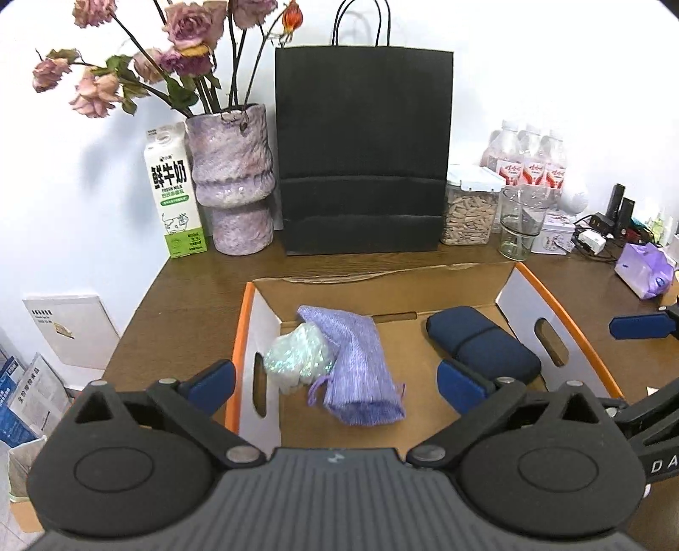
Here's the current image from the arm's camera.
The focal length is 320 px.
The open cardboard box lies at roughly 34.0cm from the camera.
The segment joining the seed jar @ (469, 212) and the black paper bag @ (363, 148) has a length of 21.0cm.
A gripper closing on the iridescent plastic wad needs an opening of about 6.2cm.
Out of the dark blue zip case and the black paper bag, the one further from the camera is the black paper bag.
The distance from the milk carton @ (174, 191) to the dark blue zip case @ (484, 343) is 50.1cm.
